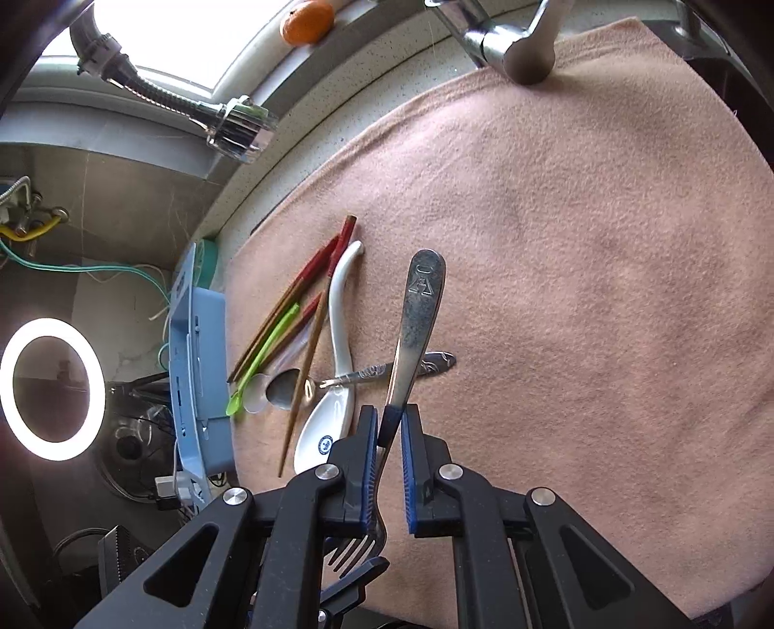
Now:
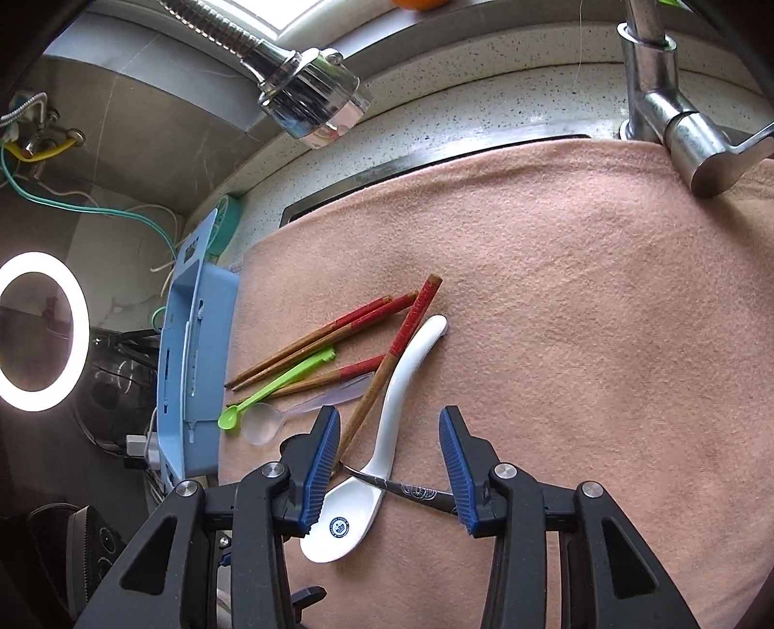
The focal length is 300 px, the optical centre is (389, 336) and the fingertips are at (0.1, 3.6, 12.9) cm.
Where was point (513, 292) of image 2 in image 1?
[398, 205]
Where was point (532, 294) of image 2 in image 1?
[411, 200]
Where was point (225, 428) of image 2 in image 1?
[232, 413]
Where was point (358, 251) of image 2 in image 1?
[301, 230]
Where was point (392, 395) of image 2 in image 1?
[333, 307]
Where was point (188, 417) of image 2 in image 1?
[200, 415]
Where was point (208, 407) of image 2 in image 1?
[216, 404]
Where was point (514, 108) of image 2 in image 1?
[399, 93]
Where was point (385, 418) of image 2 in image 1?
[332, 324]
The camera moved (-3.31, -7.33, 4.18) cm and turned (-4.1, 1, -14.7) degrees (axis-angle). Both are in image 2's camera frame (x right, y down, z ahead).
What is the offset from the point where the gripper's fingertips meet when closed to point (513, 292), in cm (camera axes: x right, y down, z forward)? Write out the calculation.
Same point in image 1: (398, 205)
Lens distortion: too large to triangulate
Depth ≈ 13.4 cm
Right of the camera ≈ 5.9 cm
Down from the camera ≈ -2.1 cm
Offset = (right, down, depth) − fingertips = (5.9, -2.1, 13.4) − (0.1, 3.6, 12.9) = (5.8, -5.7, 0.5) cm
Is that point where the fingertips would close? no
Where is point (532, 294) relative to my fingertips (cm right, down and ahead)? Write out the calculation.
Same point in image 1: (411, 200)
Lens distortion: too large to triangulate
Depth ≈ 12.8 cm
Right of the camera ≈ 6.7 cm
Down from the camera ≈ -1.9 cm
Offset = (right, down, depth) − fingertips = (6.7, -1.9, 12.8) − (0.1, 3.6, 12.9) = (6.6, -5.5, -0.1) cm
Is that point where the fingertips would close? no
